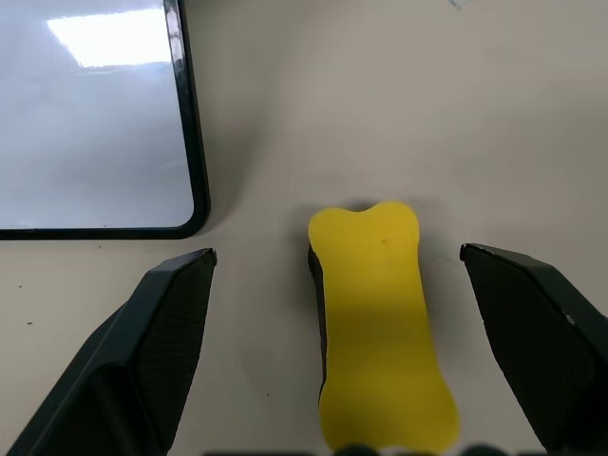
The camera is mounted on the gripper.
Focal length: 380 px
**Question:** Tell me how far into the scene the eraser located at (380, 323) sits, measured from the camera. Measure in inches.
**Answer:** 4.2 inches.

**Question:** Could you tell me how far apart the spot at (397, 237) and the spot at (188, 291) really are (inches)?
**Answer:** 2.6 inches.

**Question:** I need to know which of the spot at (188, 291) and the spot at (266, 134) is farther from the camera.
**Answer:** The spot at (266, 134).

